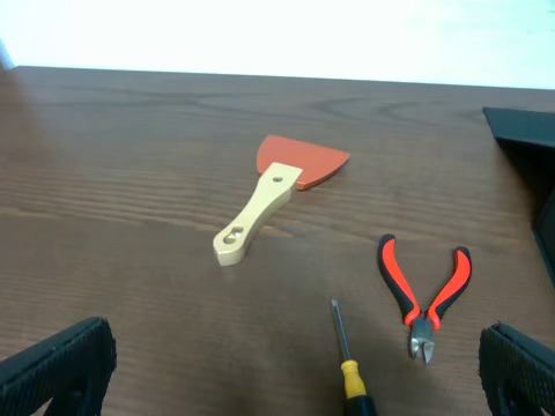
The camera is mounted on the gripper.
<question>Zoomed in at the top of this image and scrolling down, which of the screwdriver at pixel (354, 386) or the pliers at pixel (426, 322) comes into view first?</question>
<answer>the pliers</answer>
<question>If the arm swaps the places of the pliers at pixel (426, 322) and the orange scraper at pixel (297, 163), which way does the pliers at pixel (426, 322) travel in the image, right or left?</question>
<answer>left</answer>
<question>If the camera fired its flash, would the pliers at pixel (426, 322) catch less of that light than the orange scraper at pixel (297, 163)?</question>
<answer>no</answer>
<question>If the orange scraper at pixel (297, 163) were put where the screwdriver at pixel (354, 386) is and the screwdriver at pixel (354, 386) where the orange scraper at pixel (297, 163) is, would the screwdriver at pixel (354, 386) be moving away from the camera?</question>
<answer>yes</answer>
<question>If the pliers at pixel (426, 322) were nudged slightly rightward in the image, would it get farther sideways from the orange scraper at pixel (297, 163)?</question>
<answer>yes</answer>
